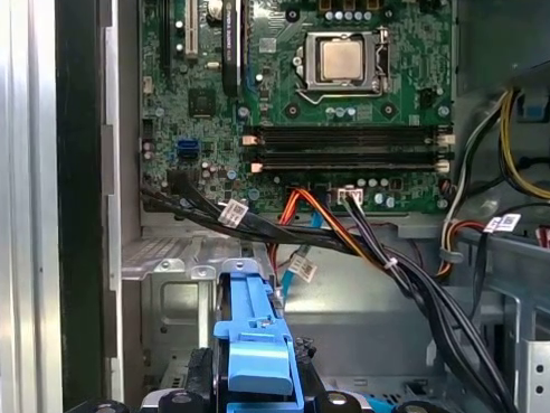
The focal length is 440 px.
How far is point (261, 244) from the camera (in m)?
0.31
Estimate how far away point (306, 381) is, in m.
0.13
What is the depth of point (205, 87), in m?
0.35
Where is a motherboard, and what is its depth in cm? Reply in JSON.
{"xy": [296, 38], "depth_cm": 34.4}
